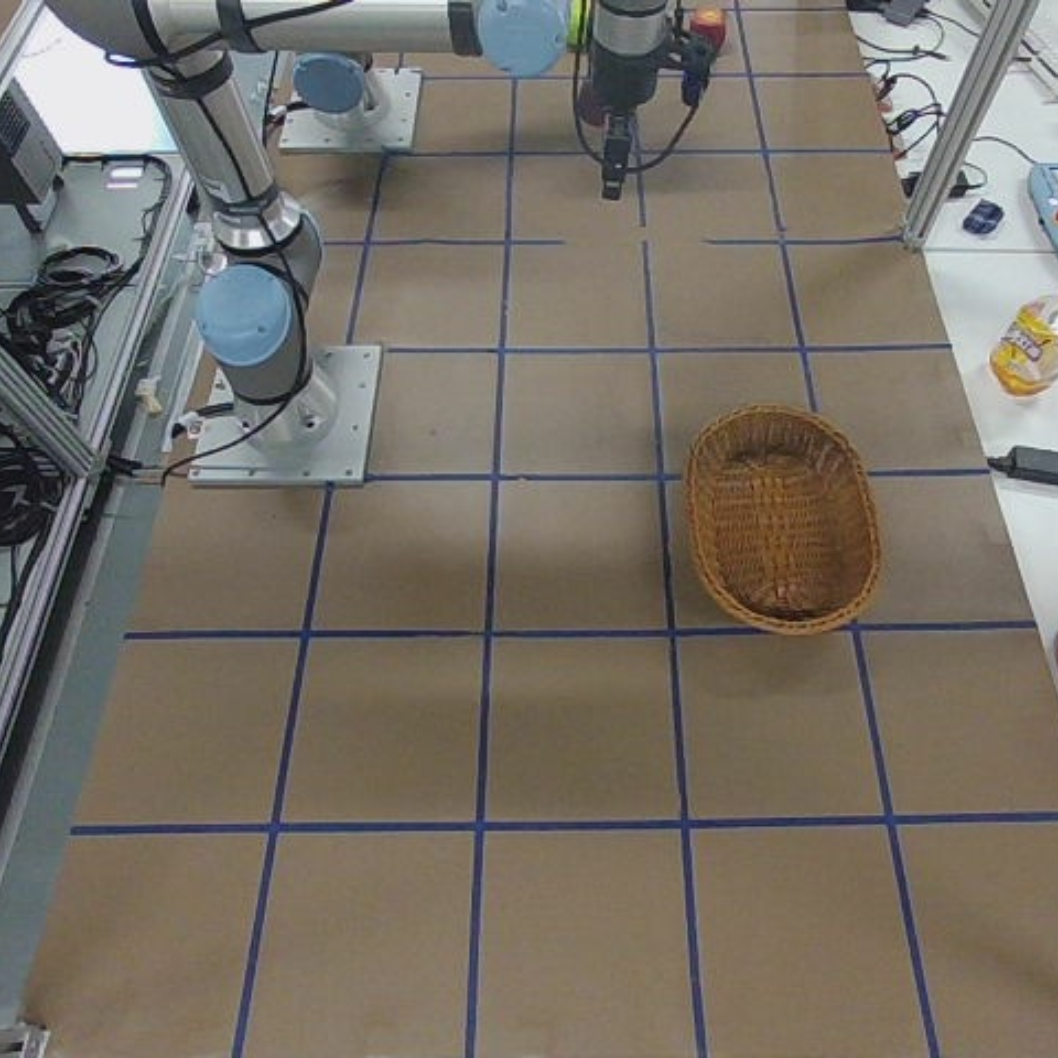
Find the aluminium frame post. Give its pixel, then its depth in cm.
(1001, 45), 109.7 cm
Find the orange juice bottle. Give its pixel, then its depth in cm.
(1041, 336), 125.9 cm
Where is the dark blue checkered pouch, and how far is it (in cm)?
(984, 217), 152.4 cm
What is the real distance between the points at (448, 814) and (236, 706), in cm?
30.5
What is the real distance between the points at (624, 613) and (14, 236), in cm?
231.9
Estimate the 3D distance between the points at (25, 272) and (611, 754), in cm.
229.6
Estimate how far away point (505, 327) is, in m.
1.322
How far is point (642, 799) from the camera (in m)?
0.958
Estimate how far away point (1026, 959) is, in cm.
87.3
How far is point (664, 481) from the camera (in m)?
1.180
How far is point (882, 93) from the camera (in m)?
1.691
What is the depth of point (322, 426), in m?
1.196
